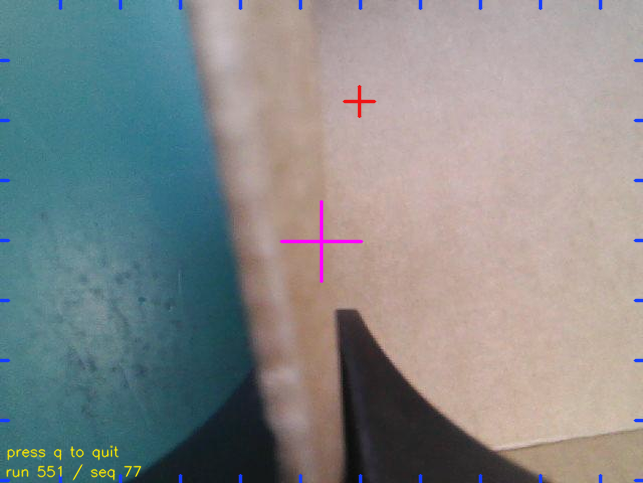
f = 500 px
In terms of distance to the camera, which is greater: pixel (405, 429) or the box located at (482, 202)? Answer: the box located at (482, 202)
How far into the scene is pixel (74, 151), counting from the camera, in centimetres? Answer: 18.2 centimetres
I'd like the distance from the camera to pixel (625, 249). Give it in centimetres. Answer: 19.1 centimetres
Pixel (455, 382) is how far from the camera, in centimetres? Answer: 20.0 centimetres
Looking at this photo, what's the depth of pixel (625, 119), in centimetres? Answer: 18.2 centimetres
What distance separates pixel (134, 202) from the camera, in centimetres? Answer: 18.6 centimetres
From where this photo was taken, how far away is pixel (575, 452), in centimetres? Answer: 20.4 centimetres
